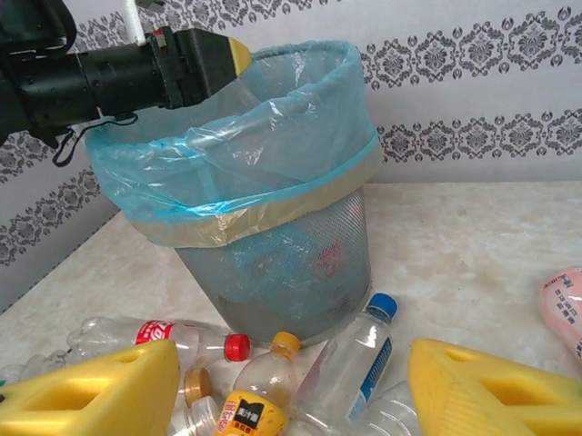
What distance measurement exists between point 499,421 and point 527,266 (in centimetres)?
45.5

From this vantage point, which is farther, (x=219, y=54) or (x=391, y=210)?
(x=391, y=210)

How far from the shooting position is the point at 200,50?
305 millimetres

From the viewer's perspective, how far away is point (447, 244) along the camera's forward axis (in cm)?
49.5

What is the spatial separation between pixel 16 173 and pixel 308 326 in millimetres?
683

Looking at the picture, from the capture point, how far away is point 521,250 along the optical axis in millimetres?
454

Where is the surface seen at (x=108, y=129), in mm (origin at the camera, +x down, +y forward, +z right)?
(-84, 323, -166)

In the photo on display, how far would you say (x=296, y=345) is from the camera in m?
0.38

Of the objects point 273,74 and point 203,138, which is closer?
point 203,138

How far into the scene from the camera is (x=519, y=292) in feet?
1.33

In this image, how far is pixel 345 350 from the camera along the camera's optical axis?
0.37 metres

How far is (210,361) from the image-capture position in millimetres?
405

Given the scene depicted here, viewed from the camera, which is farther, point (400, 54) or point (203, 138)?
point (400, 54)

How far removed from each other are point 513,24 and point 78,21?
74.4 centimetres

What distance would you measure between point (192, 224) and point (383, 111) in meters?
0.42

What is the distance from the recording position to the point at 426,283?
45.1cm

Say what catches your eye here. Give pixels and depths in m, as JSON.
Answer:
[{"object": "blue-capped bottle", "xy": [350, 359], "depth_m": 0.358}]

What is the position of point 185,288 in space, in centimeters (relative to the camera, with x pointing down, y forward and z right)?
(10.5, 56.3, -16.7)
